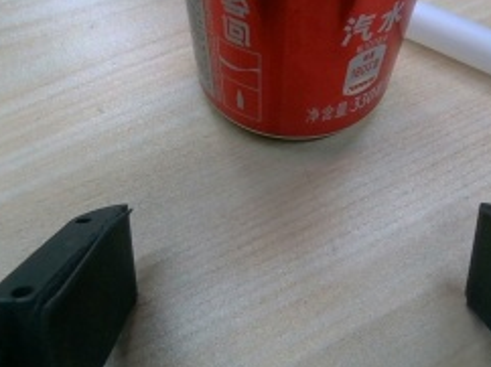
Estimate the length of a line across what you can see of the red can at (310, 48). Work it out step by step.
Actual size ≈ 5.0 cm
Opposite edges: (193, 48), (398, 48)
Apparent size = 398 − 193 = 205 px
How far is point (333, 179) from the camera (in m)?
0.118
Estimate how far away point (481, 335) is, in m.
0.099
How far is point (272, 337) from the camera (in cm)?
9.8
